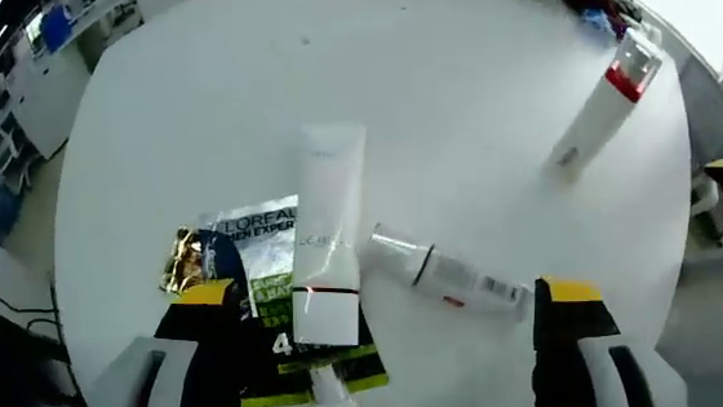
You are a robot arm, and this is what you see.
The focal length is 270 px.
width check, the tube @ (x=324, y=269) vs 17 millimetres: is it wider Yes
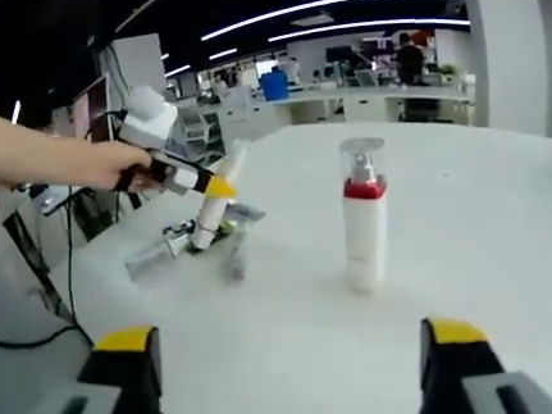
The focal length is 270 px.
width check, the bottle @ (x=364, y=180) vs 90 millimetres: is it wider No
